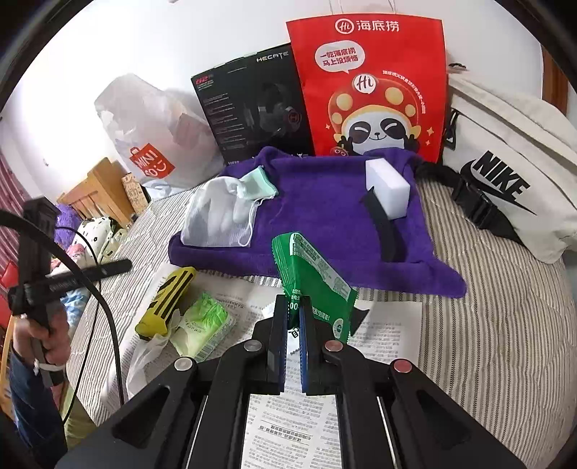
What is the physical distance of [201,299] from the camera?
0.781 feet

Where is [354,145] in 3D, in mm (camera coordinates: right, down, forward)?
(103, -168, 337)

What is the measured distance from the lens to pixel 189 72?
0.367 meters

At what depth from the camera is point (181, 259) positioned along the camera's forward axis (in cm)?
29.6

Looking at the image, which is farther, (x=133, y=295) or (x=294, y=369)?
(x=133, y=295)

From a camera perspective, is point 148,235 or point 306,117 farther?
point 148,235

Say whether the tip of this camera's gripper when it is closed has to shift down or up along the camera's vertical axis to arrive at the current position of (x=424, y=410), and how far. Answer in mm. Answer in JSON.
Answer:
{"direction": "down", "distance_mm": 18}

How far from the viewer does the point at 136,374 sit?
7.85 inches

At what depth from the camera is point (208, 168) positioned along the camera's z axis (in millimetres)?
455

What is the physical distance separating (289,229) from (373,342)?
0.183m

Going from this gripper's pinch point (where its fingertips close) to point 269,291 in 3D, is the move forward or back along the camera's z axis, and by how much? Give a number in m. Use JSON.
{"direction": "forward", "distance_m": 0.124}

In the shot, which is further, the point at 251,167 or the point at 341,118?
the point at 251,167

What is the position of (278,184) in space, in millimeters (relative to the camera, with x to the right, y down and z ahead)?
(-26, -106, 378)

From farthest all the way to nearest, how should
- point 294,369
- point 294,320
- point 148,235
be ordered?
point 148,235 → point 294,369 → point 294,320

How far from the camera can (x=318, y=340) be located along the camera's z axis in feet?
0.281

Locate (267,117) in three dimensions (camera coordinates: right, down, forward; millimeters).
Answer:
(-48, -234, 355)

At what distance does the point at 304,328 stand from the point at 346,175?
0.308m

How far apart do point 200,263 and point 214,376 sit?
250mm

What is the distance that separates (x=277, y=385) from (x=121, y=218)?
3.671ft

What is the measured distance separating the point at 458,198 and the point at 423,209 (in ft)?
0.218

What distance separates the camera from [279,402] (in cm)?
17.0

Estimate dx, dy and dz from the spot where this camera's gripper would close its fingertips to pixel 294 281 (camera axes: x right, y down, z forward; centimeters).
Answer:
(0.0, -1.7, -1.3)

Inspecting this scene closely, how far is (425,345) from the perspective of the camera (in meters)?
0.173

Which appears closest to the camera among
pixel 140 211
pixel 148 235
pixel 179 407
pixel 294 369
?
pixel 179 407

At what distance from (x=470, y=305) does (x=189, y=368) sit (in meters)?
0.262

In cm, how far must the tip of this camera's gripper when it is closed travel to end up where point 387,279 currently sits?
12.4

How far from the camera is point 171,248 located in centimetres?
29.7
